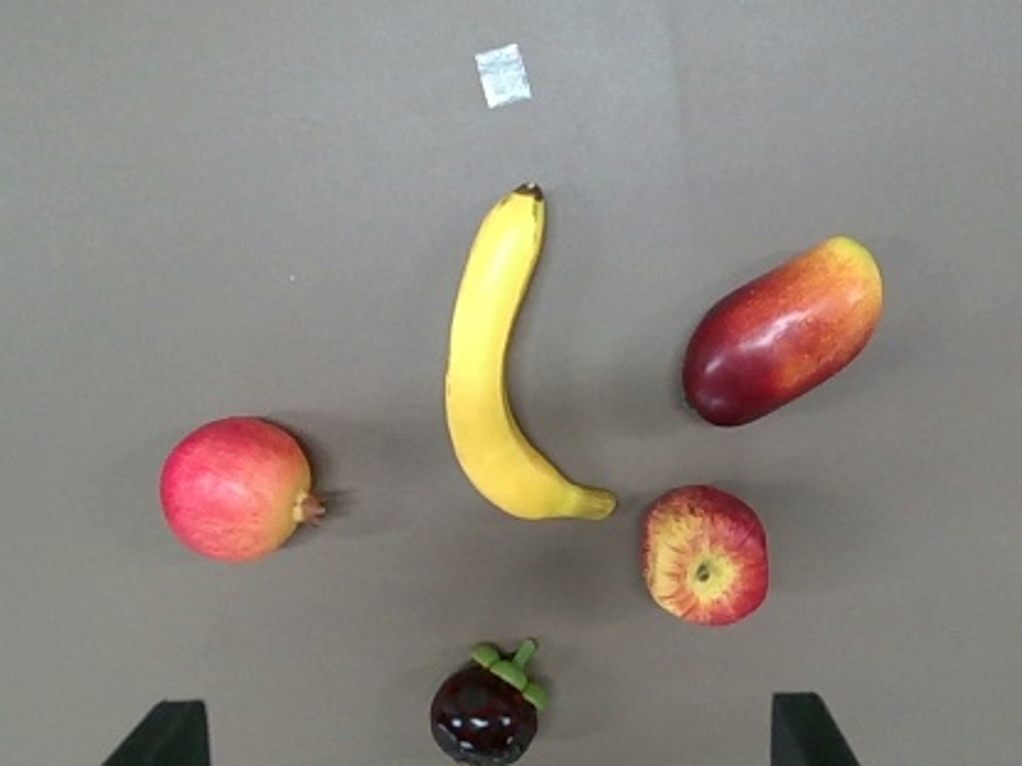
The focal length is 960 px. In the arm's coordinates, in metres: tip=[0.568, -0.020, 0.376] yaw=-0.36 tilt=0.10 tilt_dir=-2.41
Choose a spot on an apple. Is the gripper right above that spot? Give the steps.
Apple: pixel (705, 543)
Going straight down, the gripper lands at: (568, 350)
Gap right in the picture ≈ 0.071 m
Gap up in the picture ≈ -0.092 m
Picture right, in the arm's axes = (cos(yaw), sin(yaw)) = (cos(-0.36), sin(-0.36)) = (0.936, -0.352)
Picture up, in the arm's axes = (-sin(yaw), cos(yaw)) = (0.352, 0.936)
Move = gap right × picture right + gap up × picture up = 0.071 × (0.936, -0.352) + (-0.092) × (0.352, 0.936) = (0.034, -0.111) m
Goal = tip + move = (0.568, -0.020) + (0.034, -0.111) = (0.602, -0.131) m
Length of the move = √(0.034² + (-0.111)²) = 0.116 m
Lined up (within 0.02 m)? 0.116 ≥ 0.02, so no
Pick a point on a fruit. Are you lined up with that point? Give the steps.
Fruit: pixel (776, 336)
Going straight down, the gripper lands at: (568, 350)
Gap right in the picture ≈ 0.107 m
Gap up in the picture ≈ 0.015 m
Picture right, in the arm's axes = (cos(yaw), sin(yaw)) = (cos(-0.36), sin(-0.36)) = (0.936, -0.352)
Picture up, in the arm's axes = (-sin(yaw), cos(yaw)) = (0.352, 0.936)
Move = gap right × picture right + gap up × picture up = 0.107 × (0.936, -0.352) + 0.015 × (0.352, 0.936) = (0.105, -0.024) m
Goal = tip + move = (0.568, -0.020) + (0.105, -0.024) = (0.673, -0.044) m
Length of the move = √(0.105² + (-0.024)²) = 0.108 m
Lined up (within 0.02 m)? 0.108 ≥ 0.02, so no
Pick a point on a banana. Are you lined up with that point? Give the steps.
Banana: pixel (513, 476)
Going straight down, the gripper lands at: (568, 350)
Gap right in the picture ≈ -0.030 m
Gap up in the picture ≈ -0.063 m
Picture right, in the arm's axes = (cos(yaw), sin(yaw)) = (cos(-0.36), sin(-0.36)) = (0.936, -0.352)
Picture up, in the arm's axes = (-sin(yaw), cos(yaw)) = (0.352, 0.936)
Move = gap right × picture right + gap up × picture up = -0.030 × (0.936, -0.352) + (-0.063) × (0.352, 0.936) = (-0.050, -0.048) m
Goal = tip + move = (0.568, -0.020) + (-0.050, -0.048) = (0.518, -0.068) m
Length of the move = √((-0.050)² + (-0.048)²) = 0.069 m
Lined up (within 0.02 m)? 0.069 ≥ 0.02, so no
